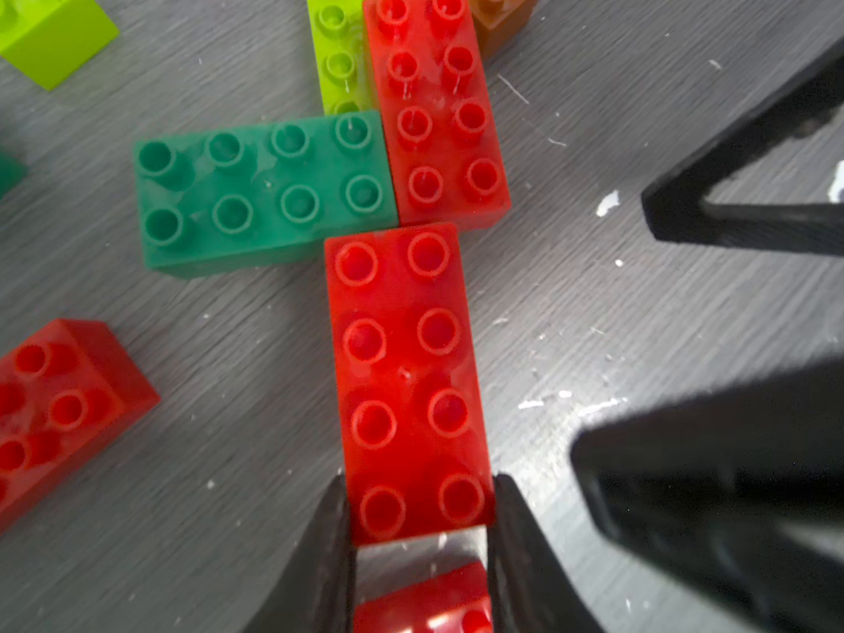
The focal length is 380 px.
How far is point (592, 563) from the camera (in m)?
0.132
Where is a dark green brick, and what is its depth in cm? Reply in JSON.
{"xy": [247, 193], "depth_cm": 9.9}
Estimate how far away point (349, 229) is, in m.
0.100
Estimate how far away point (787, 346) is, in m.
0.154
